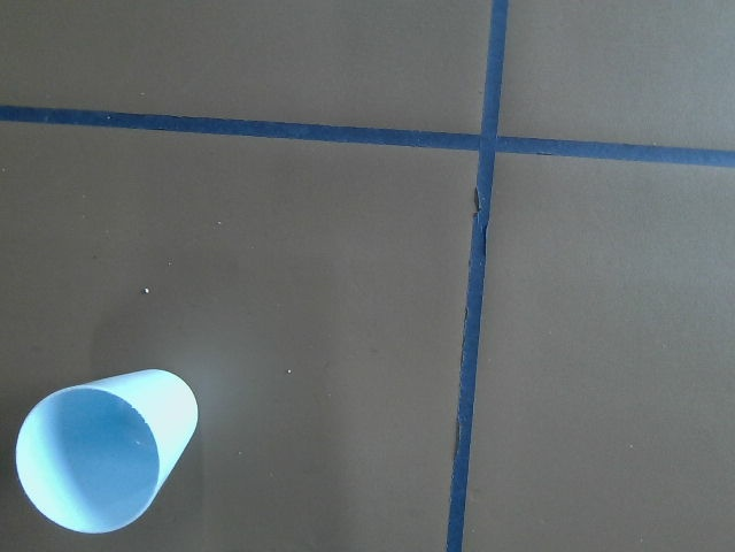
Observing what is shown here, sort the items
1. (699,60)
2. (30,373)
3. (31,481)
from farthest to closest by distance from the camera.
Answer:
(30,373) > (699,60) > (31,481)

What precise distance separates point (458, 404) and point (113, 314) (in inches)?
9.21

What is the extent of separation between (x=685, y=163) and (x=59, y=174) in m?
0.400

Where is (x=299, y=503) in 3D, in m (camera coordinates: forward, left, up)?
(0.352, 0.046, -0.152)

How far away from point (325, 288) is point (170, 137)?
139mm

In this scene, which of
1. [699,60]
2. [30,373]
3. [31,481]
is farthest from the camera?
[30,373]

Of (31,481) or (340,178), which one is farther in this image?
(340,178)

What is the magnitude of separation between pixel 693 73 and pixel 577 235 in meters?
0.123

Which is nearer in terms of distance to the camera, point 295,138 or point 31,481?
point 31,481

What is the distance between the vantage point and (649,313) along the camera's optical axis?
1.111 feet

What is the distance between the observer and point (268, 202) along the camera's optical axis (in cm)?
34.2

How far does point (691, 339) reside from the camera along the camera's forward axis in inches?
13.34

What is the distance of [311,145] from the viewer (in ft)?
1.113

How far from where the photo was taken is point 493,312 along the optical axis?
34.2 cm

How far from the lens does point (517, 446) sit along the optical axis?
0.346 m

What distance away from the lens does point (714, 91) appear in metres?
0.330

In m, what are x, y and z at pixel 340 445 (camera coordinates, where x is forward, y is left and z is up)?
(0.349, 0.019, -0.113)

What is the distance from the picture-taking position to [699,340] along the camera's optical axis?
33.9 centimetres

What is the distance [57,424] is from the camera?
0.292 meters

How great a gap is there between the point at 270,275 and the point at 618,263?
223 mm

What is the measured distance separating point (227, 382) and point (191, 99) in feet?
0.604

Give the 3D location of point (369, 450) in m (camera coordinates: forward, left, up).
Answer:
(0.349, 0.000, -0.115)
